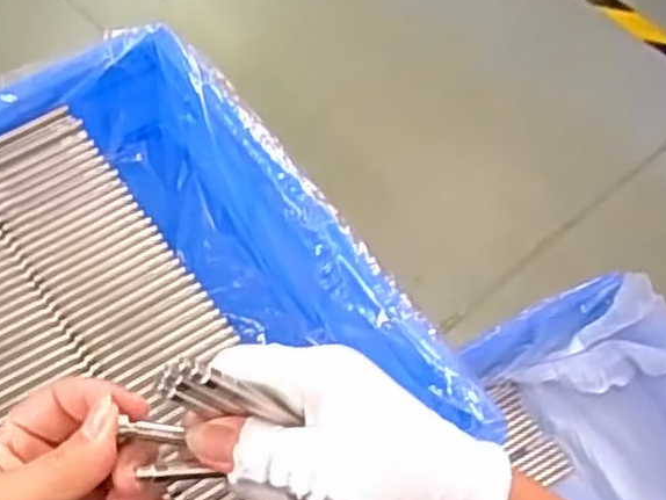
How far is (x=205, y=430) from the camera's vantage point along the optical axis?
312 mm

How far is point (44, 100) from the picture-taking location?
602 mm

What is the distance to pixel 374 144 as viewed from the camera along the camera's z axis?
107.8 cm

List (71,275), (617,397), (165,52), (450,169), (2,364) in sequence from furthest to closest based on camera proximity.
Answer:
(450,169) > (617,397) > (165,52) > (71,275) > (2,364)

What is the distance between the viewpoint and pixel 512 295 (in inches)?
42.12

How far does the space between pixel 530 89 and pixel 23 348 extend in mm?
810

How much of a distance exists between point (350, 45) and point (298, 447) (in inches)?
36.94

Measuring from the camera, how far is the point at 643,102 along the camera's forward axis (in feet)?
3.843

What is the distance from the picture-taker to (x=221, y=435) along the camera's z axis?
0.313 m

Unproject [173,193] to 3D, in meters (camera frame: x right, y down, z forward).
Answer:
(-0.133, -0.047, 0.680)

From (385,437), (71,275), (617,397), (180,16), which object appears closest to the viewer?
(385,437)

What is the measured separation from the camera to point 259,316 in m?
0.634

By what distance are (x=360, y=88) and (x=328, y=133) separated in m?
0.075

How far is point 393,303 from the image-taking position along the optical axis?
0.537m

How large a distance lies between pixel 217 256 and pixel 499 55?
2.040 ft

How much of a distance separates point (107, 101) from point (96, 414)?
1.299ft

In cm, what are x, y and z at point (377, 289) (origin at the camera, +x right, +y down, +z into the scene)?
(2.7, 2.6, 54.2)

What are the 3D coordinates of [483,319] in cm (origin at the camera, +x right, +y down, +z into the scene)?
(17.8, 8.6, 104.2)

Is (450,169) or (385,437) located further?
(450,169)

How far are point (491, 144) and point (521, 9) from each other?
0.225 metres

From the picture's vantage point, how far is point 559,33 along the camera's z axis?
117.5cm

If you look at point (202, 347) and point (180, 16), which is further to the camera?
point (180, 16)
